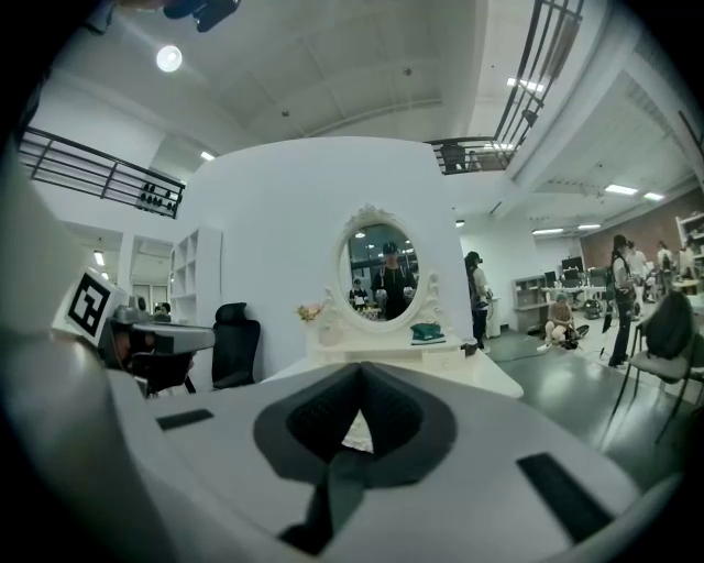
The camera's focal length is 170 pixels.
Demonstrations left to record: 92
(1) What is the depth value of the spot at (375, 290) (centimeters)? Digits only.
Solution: 94.8
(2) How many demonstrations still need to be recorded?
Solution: 92 demonstrations
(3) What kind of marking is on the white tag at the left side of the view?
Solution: It has a black and white square pattern, like a printed fiducial marker.
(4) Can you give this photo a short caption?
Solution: A gripper points toward a white vanity with an ornate mirror in a busy, open workspace.
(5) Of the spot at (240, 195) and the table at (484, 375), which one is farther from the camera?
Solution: spot at (240, 195)
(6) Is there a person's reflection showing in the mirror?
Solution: Yes, someone in dark clothing and a cap is reflected in it.
